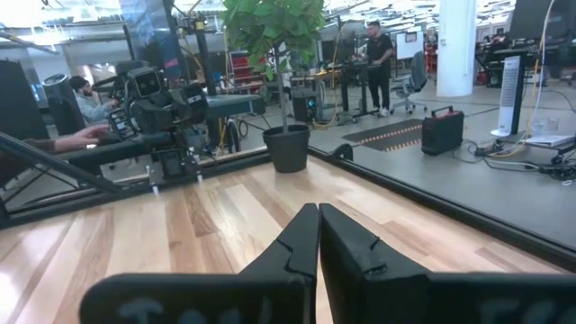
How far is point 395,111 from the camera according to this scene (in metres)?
5.252

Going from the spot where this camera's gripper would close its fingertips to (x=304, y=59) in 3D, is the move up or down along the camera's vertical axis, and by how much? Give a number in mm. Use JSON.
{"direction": "up", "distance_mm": 238}

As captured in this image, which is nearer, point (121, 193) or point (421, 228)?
point (421, 228)

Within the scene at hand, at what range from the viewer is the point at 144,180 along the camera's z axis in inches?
28.67

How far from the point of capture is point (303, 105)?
16.220ft

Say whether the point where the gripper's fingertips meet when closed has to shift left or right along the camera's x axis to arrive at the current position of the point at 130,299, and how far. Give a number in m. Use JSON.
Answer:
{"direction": "left", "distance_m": 0.030}

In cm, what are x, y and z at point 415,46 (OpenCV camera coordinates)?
(206.8, -191.7, 475.9)

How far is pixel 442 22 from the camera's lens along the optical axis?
4.363 m

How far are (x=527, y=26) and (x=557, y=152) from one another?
116.3 cm

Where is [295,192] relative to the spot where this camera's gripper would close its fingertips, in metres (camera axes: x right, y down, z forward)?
(0.003, 0.040, 0.496)

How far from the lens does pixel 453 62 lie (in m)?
4.494

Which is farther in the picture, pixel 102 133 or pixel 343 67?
pixel 343 67

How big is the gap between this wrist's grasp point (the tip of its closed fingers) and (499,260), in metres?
0.352

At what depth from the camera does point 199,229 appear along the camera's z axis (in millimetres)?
509

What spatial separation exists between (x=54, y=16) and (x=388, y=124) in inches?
183.42

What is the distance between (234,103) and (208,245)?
794 mm

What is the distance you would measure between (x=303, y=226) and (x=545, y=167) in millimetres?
3185

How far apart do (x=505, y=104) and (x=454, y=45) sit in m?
1.606

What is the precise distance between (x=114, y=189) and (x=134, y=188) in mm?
43

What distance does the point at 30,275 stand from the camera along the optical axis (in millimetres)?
434

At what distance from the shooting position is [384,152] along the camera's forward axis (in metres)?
3.424

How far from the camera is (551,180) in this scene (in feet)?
7.548

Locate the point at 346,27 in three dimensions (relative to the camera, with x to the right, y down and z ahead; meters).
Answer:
(0.877, -2.090, 4.476)

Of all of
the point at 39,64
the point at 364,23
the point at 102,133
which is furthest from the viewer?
the point at 364,23

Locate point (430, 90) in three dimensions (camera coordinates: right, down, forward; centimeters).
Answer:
(259.0, -133.6, 532.3)

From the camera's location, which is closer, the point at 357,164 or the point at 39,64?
the point at 357,164

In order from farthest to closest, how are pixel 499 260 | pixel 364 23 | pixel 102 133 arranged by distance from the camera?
pixel 364 23 > pixel 102 133 > pixel 499 260
